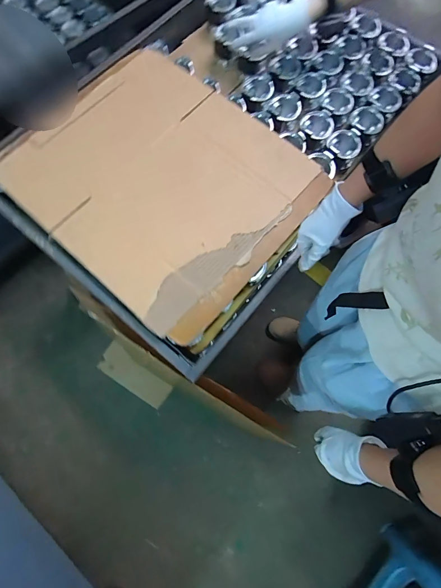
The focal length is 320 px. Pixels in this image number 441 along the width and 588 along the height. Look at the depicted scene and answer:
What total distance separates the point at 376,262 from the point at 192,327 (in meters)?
0.356

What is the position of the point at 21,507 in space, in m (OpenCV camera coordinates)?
(-0.703, 0.753, 1.120)

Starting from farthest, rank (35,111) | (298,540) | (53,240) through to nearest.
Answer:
(298,540), (35,111), (53,240)

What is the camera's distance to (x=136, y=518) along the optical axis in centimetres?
113.8

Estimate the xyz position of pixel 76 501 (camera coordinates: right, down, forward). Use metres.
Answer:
(-0.519, 0.746, 1.141)

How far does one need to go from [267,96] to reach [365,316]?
68.8cm

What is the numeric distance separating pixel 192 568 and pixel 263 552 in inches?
9.85

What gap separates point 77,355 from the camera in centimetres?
135.7

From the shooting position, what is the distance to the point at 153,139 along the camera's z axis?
767 mm

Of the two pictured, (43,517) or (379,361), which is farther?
(43,517)

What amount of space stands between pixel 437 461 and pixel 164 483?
1118 mm

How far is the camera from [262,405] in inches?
49.63

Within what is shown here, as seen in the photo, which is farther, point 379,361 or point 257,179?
point 257,179

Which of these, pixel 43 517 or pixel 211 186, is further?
pixel 43 517

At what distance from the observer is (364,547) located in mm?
1055

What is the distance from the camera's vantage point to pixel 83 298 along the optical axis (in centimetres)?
88.3

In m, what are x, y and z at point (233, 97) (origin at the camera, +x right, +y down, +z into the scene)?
(0.033, -0.515, 0.832)

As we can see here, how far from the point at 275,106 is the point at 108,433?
1.294 metres

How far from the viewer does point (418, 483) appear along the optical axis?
1.146 feet

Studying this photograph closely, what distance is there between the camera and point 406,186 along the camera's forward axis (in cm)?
46.2

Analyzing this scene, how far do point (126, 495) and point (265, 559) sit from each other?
539mm

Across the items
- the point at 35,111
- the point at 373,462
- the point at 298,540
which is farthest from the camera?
the point at 298,540

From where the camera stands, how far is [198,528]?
113.1 centimetres
